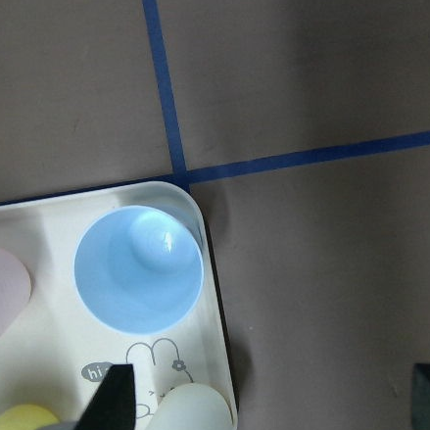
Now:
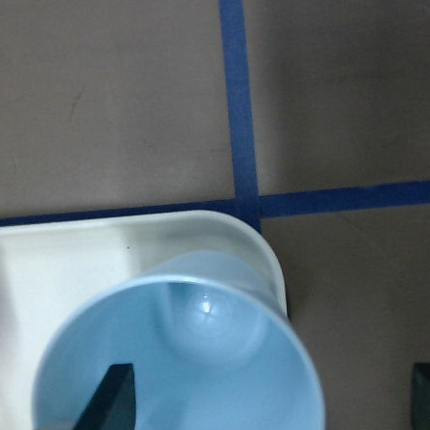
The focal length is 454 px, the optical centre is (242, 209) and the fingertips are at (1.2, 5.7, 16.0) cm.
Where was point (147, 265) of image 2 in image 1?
[125, 216]
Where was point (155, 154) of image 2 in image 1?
[124, 151]
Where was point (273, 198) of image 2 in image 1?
[195, 171]
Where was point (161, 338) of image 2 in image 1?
[137, 258]
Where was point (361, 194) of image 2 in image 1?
[245, 165]
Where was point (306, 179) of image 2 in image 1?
[213, 159]
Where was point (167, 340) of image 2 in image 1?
[140, 259]
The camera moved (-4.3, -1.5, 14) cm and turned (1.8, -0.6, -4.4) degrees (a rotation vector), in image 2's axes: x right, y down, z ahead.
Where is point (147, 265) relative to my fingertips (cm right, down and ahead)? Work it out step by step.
In image 1: (125, 216)
Lens distortion: small
Without the rotation = (125, 216) rotated by (-1.8, 0.6, 4.4) degrees = (129, 221)
Disparity in y = 221 - 265 = -44 px
Pixels from centre = 221 - 209 = 12 px
Depth = (focal length · move down - pixels from centre · move ahead) / disparity = (454 · (-1.5) - 12 · 14) / (-44) = (-681 - 168) / (-44) = -849 / (-44) = 19.3 cm
Right of the camera = (x - centre x) · depth / focal length = (147 - 242) · 19.3 / 454 = -4.0 cm
Down from the camera = (y - centre y) · depth / focal length = (265 - 209) · 19.3 / 454 = 2.4 cm
Offset = (right, down, depth) - fingertips = (-4.0, 2.4, 19.3) - (1.2, 5.7, 16.0) = (-5.2, -3.3, 3.3) cm
Is that point where the fingertips would close? no
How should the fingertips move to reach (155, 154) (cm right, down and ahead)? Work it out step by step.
In image 1: (124, 151)
Lens distortion: small, but the parallax is too slight for a reliable depth
Estimated depth ≈ 19.2 cm
Right of the camera = (x - centre x) · depth / focal length = (155 - 242) · 19.2 / 454 = -3.7 cm
Down from the camera = (y - centre y) · depth / focal length = (154 - 209) · 19.2 / 454 = -2.3 cm
Offset = (right, down, depth) - fingertips = (-3.7, -2.3, 19.2) - (1.2, 5.7, 16.0) = (-4.9, -8.0, 3.2) cm
Is that point where the fingertips would close? no
